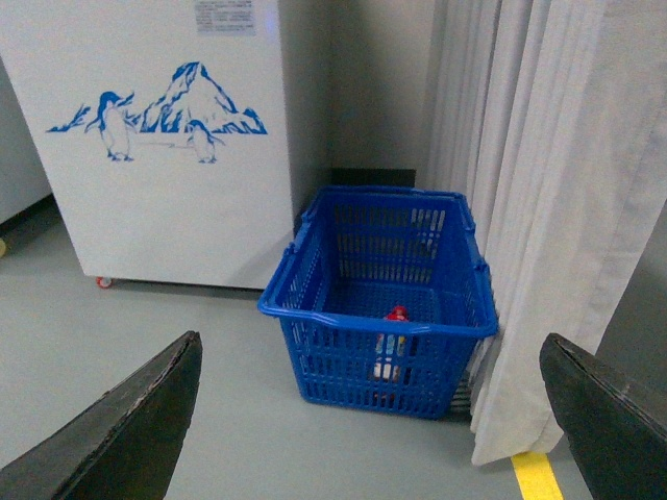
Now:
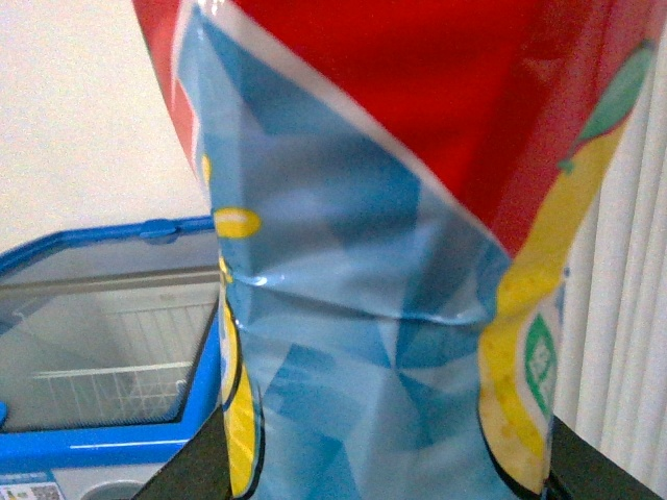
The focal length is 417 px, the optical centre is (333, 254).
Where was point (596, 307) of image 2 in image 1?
out of view
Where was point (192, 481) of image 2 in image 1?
on the gripper
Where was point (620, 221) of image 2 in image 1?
out of view
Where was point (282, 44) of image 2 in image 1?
out of view
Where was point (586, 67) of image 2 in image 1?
out of view
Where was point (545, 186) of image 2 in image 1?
out of view
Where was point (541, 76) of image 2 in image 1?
out of view
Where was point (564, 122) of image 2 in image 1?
out of view
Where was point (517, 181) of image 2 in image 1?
out of view
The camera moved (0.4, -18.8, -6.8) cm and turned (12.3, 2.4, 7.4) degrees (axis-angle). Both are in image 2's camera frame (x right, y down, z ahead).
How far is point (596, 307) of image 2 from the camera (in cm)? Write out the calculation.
Same point in image 1: out of view, so can't triangulate
Estimated depth ≈ 45.4 cm
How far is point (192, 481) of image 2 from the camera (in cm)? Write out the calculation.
Same point in image 1: it moves with the camera, so can't triangulate
Estimated depth ≈ 6.2 cm
